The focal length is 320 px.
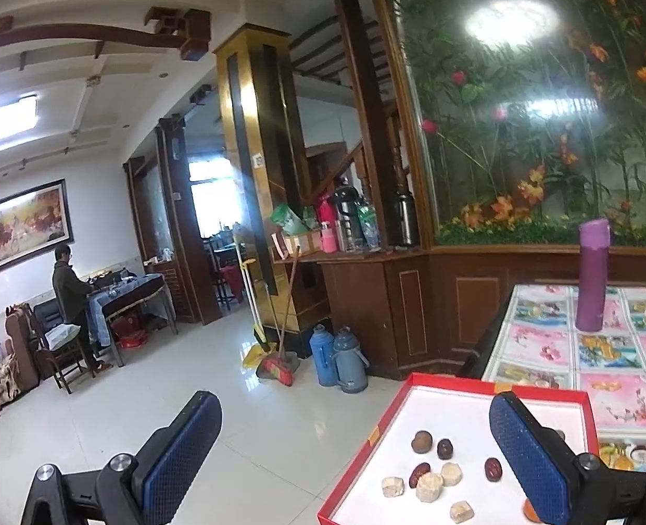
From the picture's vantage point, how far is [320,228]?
2.05 metres

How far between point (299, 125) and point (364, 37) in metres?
0.87

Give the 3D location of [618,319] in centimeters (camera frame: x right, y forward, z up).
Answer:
(63.3, 46.5, -10.1)

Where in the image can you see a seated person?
(67,296)

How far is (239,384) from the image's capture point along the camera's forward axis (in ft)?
6.84

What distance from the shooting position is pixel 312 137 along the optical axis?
18.005ft

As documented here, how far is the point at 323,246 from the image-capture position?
198.6cm

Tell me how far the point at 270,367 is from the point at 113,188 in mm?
4000

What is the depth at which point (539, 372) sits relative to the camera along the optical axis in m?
0.41

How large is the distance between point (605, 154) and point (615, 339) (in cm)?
111.7

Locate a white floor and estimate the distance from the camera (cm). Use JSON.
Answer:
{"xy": [268, 441], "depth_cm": 144.1}

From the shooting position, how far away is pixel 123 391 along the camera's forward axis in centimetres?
221.9

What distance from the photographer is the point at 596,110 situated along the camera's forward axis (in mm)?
929

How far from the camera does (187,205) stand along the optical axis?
3.49 m

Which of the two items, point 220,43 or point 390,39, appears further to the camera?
point 220,43

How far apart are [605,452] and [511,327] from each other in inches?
14.06

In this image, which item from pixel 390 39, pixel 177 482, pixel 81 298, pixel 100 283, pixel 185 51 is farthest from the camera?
pixel 100 283

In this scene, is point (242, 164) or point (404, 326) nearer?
point (404, 326)

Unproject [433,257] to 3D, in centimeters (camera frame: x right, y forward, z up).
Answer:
(56.5, 158.8, 3.2)
